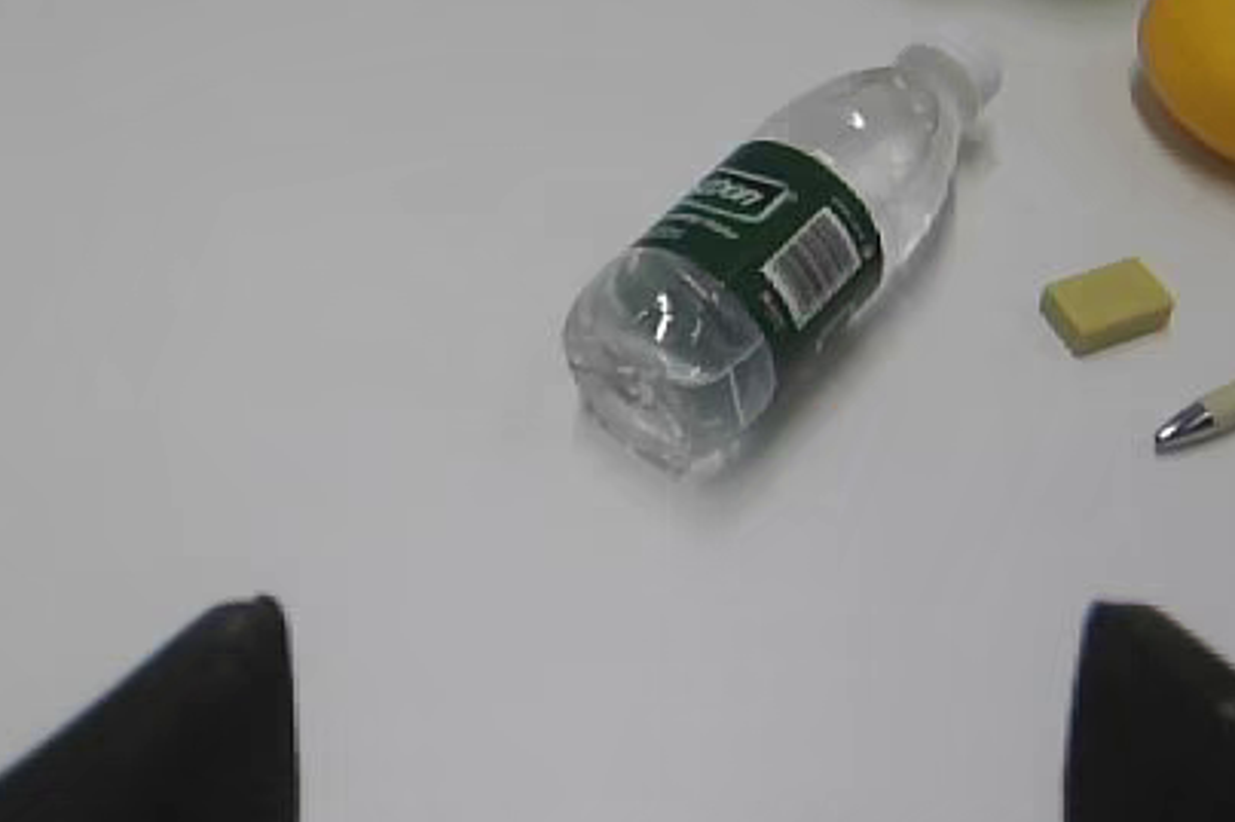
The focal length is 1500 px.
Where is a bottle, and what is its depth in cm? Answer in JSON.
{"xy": [768, 255], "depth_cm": 39.8}
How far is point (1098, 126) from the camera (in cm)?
51.3
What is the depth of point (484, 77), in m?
0.538
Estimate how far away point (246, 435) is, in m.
0.433
